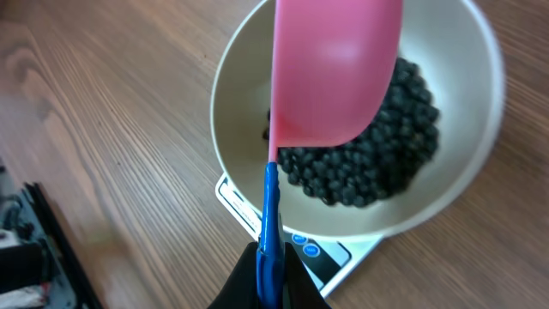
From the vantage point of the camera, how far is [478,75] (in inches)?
5.48

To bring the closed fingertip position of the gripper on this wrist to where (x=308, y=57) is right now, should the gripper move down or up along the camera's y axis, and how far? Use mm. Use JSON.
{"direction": "up", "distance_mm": 68}

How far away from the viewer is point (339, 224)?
175 millimetres

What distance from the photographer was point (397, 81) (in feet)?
0.630

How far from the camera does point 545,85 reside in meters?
0.200

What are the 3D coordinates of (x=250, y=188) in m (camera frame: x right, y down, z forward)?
(-0.015, 0.024, 0.193)

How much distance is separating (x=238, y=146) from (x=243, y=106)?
0.107ft

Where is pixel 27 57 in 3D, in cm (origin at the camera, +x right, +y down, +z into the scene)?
(-47.4, -18.8, 53.5)

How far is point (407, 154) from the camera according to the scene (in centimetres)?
18.6

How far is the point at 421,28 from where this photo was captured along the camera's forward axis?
0.168m

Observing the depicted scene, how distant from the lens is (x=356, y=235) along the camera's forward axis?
15.2cm

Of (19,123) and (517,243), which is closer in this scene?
(517,243)

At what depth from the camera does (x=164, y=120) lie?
1.188ft

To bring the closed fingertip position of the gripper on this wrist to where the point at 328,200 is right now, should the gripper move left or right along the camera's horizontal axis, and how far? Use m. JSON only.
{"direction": "right", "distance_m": 0.041}

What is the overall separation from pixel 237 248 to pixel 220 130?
0.156 metres

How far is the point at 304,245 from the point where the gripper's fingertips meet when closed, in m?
0.164

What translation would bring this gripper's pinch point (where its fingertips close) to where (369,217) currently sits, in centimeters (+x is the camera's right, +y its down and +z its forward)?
(6.2, 0.6, 8.2)

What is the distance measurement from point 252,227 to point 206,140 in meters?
0.119

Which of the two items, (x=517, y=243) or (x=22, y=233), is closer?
(x=517, y=243)

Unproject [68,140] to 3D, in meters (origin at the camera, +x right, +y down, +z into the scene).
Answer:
(-0.337, -0.022, 0.456)

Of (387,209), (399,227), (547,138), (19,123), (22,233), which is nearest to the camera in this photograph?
(399,227)

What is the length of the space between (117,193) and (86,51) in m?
0.248

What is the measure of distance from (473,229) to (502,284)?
0.136ft

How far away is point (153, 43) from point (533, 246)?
452 millimetres

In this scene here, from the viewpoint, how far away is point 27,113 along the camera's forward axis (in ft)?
1.705

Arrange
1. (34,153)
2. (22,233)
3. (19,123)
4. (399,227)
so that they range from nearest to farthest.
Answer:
(399,227) → (22,233) → (34,153) → (19,123)

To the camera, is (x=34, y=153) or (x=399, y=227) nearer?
(x=399, y=227)
